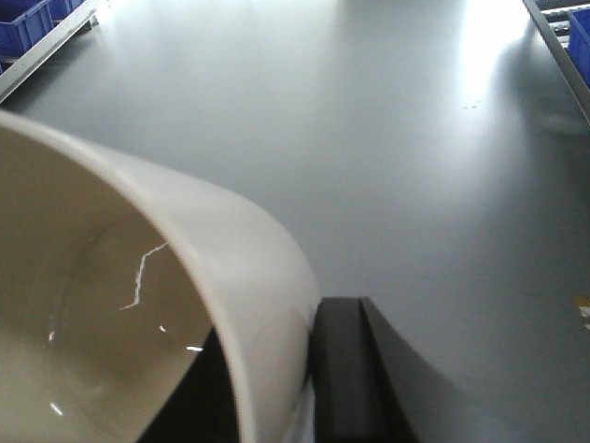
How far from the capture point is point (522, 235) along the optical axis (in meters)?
1.397

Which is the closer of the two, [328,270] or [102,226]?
[102,226]

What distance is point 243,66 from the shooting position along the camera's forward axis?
235.2 cm

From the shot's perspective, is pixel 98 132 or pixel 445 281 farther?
pixel 98 132

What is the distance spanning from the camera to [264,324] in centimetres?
8.4

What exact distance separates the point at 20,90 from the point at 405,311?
2.251 metres

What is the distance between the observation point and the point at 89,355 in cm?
16.3

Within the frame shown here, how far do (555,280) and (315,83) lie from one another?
1.341m

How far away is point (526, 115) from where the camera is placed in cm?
180.1

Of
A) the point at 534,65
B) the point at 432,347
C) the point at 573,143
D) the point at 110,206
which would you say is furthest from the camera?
the point at 534,65

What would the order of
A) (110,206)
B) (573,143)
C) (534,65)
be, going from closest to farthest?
(110,206)
(573,143)
(534,65)

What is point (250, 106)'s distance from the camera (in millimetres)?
2085

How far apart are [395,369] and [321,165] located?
167.4 cm

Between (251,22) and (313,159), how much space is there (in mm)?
1361

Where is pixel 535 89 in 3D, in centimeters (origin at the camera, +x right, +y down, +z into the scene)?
(98.9, -54.5, 191.3)

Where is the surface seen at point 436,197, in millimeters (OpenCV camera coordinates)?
(472, -80, 1551)

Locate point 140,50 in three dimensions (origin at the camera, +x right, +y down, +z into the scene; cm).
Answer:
(-86.9, -96.2, 260.7)

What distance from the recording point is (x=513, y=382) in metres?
1.100

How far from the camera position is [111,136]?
6.656 ft

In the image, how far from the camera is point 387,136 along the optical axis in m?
1.815

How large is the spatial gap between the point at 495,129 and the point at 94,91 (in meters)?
1.883

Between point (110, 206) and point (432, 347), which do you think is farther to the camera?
point (432, 347)

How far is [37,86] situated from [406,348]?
2.789 metres
